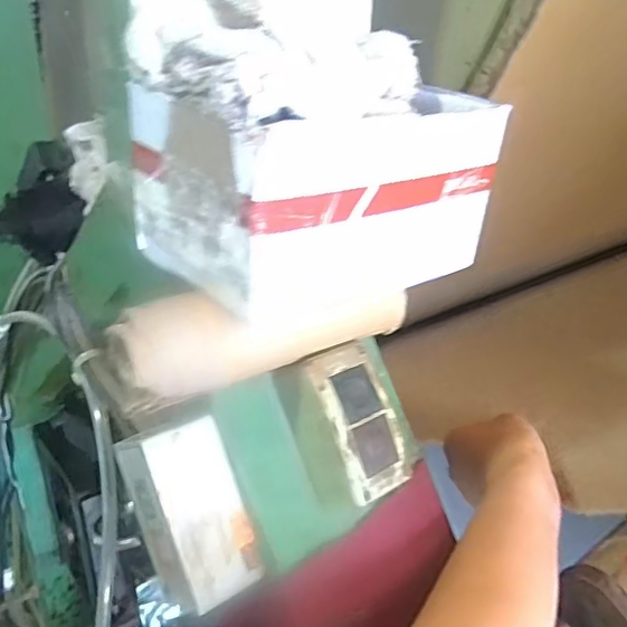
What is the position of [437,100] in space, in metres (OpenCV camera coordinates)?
(0.065, -0.112, 0.333)

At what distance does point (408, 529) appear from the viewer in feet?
1.153

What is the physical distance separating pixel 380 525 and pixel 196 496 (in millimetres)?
106

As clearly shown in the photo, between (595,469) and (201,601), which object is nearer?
(201,601)

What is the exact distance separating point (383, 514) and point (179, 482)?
0.118 meters

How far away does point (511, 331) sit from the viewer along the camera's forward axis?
0.788 m

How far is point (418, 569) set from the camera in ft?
1.146

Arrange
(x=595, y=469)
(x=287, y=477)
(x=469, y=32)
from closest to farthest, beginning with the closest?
(x=287, y=477), (x=469, y=32), (x=595, y=469)

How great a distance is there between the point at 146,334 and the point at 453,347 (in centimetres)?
58.5

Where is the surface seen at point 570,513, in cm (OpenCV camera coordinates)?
(19.2, 15.0, 47.0)

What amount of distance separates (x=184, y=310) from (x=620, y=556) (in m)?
0.356

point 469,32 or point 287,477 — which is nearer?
point 287,477

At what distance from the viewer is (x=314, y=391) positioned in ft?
1.013

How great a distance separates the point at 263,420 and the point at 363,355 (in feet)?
0.210

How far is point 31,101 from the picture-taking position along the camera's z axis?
717 mm

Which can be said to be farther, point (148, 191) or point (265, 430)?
point (265, 430)

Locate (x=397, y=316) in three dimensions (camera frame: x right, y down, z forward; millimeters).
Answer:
(46, 2, 348)

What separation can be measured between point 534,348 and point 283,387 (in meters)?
0.513

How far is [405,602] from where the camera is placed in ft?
1.107

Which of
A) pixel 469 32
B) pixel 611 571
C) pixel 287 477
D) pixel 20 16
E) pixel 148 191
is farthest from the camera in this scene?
pixel 20 16

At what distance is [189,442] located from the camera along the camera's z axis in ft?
1.019

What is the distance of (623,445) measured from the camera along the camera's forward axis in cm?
52.5

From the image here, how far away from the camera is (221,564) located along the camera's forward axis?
0.304 m
